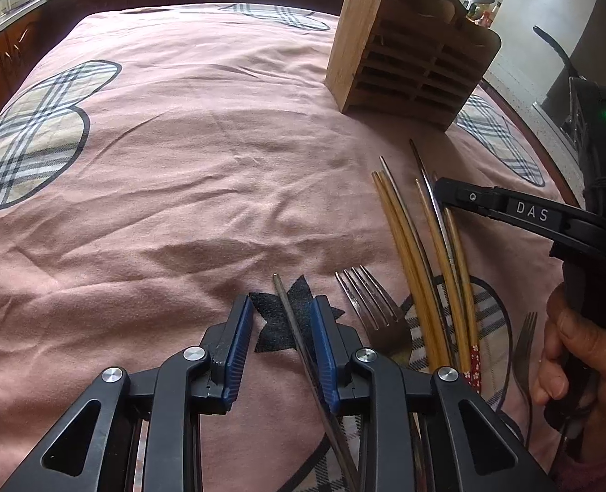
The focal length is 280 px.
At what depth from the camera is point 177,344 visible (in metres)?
0.106

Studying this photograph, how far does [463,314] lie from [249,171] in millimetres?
162

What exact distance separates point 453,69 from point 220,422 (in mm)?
316

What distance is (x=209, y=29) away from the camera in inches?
10.63

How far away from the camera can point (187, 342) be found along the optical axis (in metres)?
0.107

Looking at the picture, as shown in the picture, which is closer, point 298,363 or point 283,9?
point 298,363

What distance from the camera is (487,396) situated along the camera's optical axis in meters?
0.132

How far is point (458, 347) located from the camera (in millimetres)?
142

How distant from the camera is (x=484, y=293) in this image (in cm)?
16.6

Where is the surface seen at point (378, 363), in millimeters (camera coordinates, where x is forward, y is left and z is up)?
(76, -23, -36)

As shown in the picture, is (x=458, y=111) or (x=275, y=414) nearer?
(x=275, y=414)

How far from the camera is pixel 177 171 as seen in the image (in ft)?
0.484

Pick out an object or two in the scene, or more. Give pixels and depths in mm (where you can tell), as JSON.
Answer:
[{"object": "dark pan", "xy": [561, 57]}, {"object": "fork", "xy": [375, 308], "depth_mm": 141}, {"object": "single metal chopstick", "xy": [292, 324], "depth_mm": 124}, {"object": "wooden slotted utensil holder", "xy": [413, 60], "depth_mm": 185}]

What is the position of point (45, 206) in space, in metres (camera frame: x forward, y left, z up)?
(0.110, 0.152, 0.022)

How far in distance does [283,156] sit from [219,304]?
10.7 centimetres

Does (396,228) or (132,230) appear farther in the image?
(396,228)

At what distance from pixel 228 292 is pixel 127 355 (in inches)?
2.21

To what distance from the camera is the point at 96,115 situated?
15.3 centimetres
